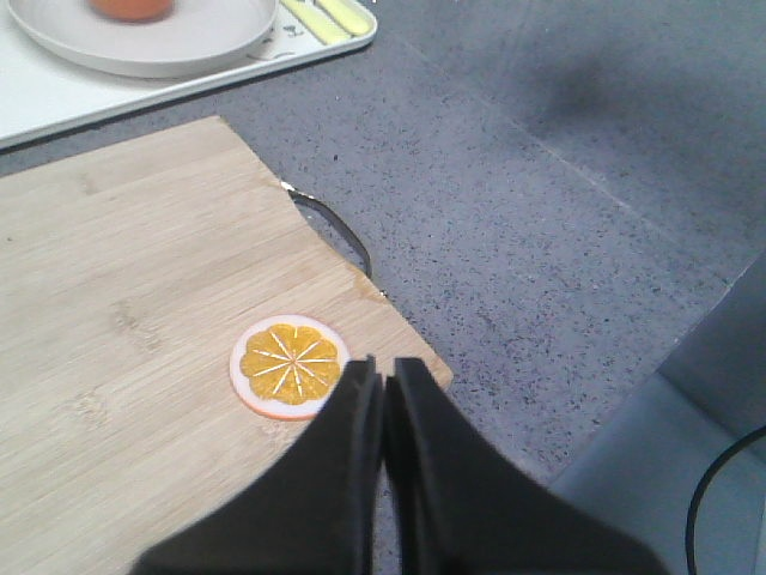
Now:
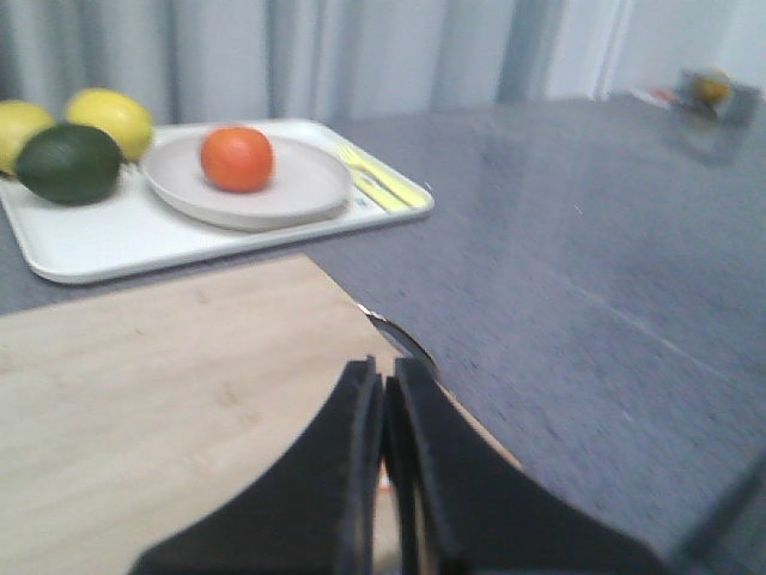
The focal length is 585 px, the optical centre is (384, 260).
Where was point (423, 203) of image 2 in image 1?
[365, 28]
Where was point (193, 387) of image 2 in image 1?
[84, 306]
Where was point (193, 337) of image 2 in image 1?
[81, 239]
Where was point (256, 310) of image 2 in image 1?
[158, 197]
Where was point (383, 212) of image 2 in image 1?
[317, 43]
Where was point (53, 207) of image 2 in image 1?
out of view
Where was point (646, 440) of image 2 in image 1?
[586, 324]
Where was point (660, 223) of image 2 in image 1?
[634, 44]
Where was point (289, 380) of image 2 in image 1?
[198, 289]
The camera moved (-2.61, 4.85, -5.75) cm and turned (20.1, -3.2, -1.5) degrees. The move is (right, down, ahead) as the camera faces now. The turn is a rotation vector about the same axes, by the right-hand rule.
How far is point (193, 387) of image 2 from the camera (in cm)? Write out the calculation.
Match in image 1: (84, 306)
Lens distortion: small
Without the rotation = (84, 306) rotated by (-20.1, 3.2, 1.5) degrees = (95, 515)
Shift in y = 515 - 387 = 128 px
Pixels from centre = 515 - 260 = 255 px
Depth = (focal length · move down - pixels from centre · move ahead) / shift = (585 · 4.85 - 255 · (-5.75)) / 128 = (2837.25 - (-1466.25)) / 128 = 4303.5 / 128 = 33.6 cm
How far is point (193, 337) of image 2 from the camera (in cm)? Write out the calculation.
Match in image 1: (81, 239)
Lens distortion: small
Without the rotation = (81, 239) rotated by (-20.1, 3.2, 1.5) degrees = (106, 440)
Shift in y = 440 - 337 = 103 px
Pixels from centre = 440 - 260 = 180 px
Depth = (focal length · move down - pixels from centre · move ahead) / shift = (585 · 4.85 - 180 · (-5.75)) / 103 = (2837.25 - (-1035)) / 103 = 3872.25 / 103 = 37.6 cm
